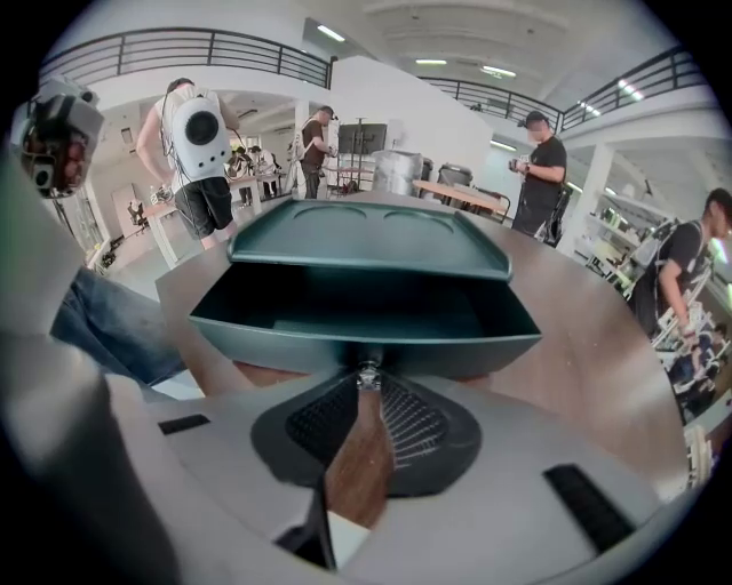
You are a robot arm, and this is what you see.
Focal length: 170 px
Does the point at (389, 318) or the point at (422, 345) sit farther from the camera?
The point at (389, 318).

What's the depth to the point at (467, 371)? [millimeters]
Approximately 122 millimeters.

Which is farther out, the point at (501, 377) or the point at (504, 173)?
The point at (504, 173).

is the point at (374, 408) nearer to camera compared to the point at (464, 178)
(yes/no)
Yes.

how far away is the point at (422, 345) from the point at (467, 371)
[millimeters]
Approximately 63 millimeters.

